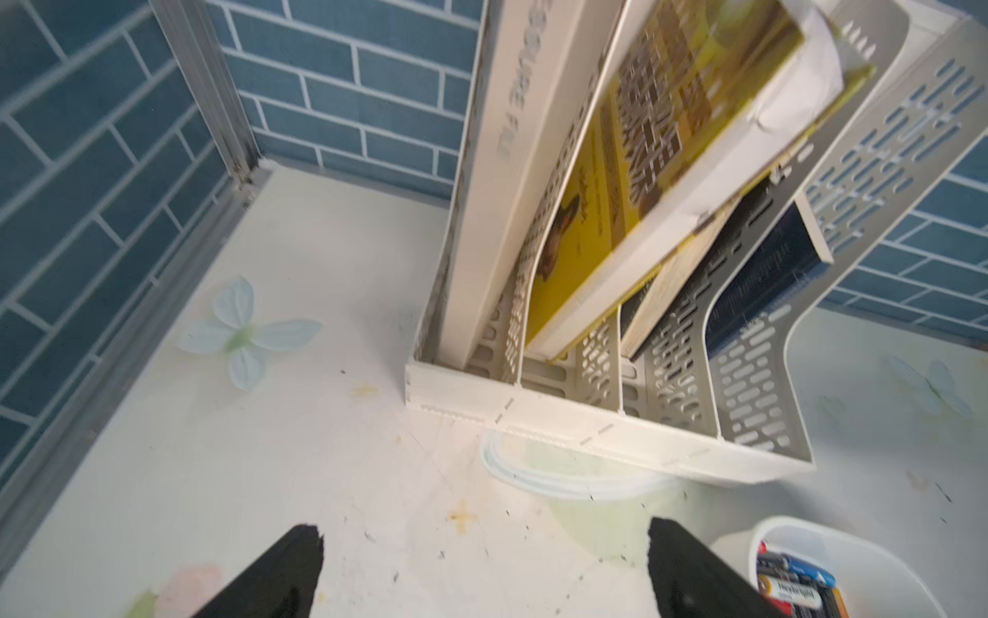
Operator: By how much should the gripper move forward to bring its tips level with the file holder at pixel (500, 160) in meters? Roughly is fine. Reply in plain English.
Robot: The along-axis distance from the fingertips to the file holder at pixel (500, 160) works out to 0.08m.
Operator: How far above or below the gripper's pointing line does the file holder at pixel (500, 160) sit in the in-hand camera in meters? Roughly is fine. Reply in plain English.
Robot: Measured in the wrist cam image, the file holder at pixel (500, 160)'s vertical distance from the end effector's aim line is 0.08m up.
